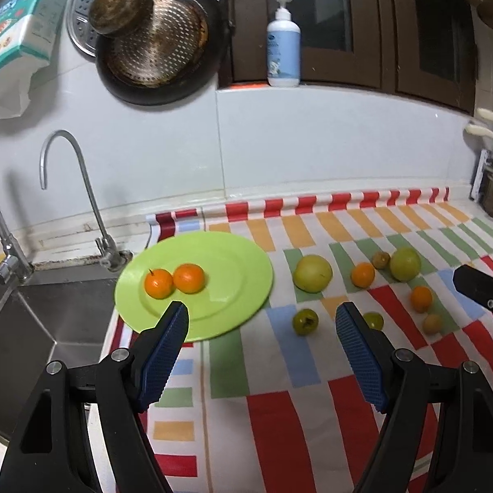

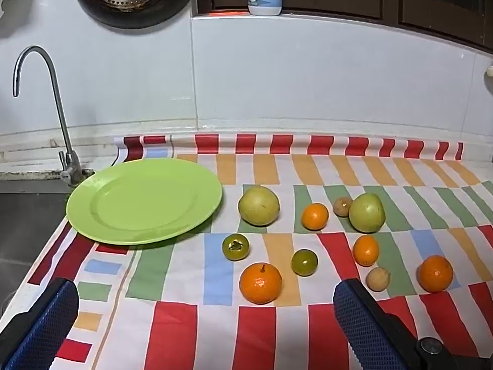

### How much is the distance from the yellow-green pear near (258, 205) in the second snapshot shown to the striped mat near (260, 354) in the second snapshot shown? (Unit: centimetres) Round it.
18

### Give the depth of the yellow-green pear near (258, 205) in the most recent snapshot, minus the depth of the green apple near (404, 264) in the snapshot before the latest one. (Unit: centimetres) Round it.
6

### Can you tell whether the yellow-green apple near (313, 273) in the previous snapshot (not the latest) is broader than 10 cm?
no

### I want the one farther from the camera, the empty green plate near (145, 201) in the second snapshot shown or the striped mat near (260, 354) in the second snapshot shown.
empty green plate

